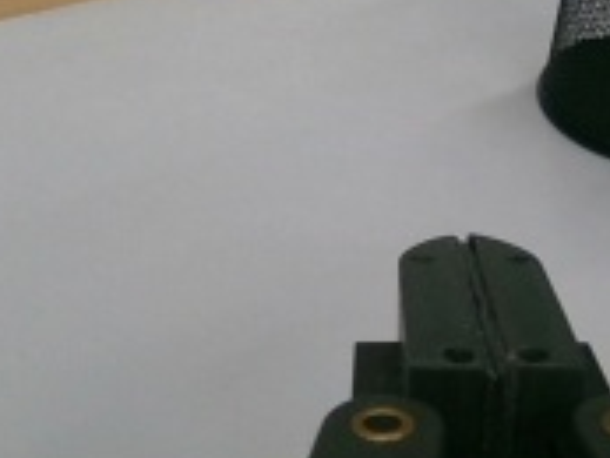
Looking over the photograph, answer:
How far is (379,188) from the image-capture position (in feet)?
0.844

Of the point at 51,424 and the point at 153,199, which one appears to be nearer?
the point at 51,424

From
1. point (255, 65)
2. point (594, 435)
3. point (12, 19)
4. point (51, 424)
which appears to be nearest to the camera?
point (594, 435)

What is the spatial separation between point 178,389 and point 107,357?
0.074 feet

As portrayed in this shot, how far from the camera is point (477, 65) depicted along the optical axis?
0.312 m

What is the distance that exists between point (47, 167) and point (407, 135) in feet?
0.412

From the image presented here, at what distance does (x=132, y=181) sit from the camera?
0.264 m

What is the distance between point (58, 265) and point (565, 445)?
193mm

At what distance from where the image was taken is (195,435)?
19.1 cm

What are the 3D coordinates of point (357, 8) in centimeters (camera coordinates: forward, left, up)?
(34.9, -2.5, 10.0)

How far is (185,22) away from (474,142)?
0.144 metres

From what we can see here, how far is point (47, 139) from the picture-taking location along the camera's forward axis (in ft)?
0.929

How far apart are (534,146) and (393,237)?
2.83 inches

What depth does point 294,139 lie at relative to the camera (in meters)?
0.278

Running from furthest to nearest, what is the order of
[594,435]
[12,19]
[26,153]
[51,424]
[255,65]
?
1. [12,19]
2. [255,65]
3. [26,153]
4. [51,424]
5. [594,435]

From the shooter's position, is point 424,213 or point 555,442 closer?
point 555,442

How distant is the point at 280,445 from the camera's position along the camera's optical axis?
0.617 ft

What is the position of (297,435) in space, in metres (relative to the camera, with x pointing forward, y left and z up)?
(0.190, 0.001, -0.051)

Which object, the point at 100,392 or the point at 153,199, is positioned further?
the point at 153,199

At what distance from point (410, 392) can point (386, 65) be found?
25.3 centimetres

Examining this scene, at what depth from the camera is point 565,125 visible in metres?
0.274

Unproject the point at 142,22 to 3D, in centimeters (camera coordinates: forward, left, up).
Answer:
(34.3, 6.9, 8.9)

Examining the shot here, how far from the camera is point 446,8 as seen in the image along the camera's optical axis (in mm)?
347
